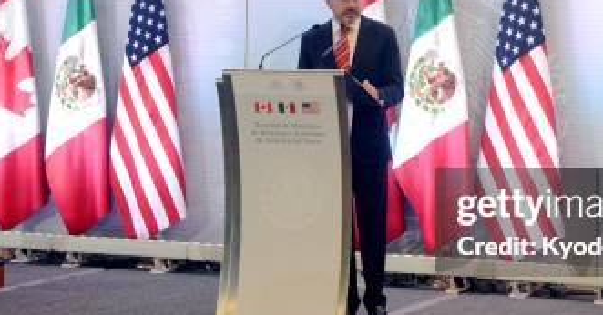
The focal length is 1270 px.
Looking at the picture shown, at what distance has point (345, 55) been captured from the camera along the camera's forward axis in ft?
18.0

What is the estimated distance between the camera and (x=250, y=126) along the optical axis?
200 inches

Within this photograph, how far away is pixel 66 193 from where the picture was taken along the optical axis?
25.2 feet

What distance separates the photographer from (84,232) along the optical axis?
7747 mm

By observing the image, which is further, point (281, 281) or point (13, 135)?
point (13, 135)

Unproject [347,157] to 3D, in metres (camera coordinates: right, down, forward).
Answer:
(0.18, 0.00, 4.95)

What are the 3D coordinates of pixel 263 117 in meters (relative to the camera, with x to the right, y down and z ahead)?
(-0.15, -0.16, 5.05)

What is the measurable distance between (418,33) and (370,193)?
174 centimetres

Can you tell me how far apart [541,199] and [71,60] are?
291 centimetres

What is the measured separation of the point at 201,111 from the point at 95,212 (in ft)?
2.93

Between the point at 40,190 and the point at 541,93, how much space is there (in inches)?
123

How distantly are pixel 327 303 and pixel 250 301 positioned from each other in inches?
12.9

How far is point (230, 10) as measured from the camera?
7.45 m

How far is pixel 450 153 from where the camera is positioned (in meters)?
6.87

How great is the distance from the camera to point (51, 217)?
26.0 ft

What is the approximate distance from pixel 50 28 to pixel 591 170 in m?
3.41

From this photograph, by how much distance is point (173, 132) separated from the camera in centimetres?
749

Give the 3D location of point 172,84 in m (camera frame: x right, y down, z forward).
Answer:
(-0.76, -0.43, 7.49)

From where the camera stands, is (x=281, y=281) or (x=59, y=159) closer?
(x=281, y=281)

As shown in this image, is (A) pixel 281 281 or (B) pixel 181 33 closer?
(A) pixel 281 281

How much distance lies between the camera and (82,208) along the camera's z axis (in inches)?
303
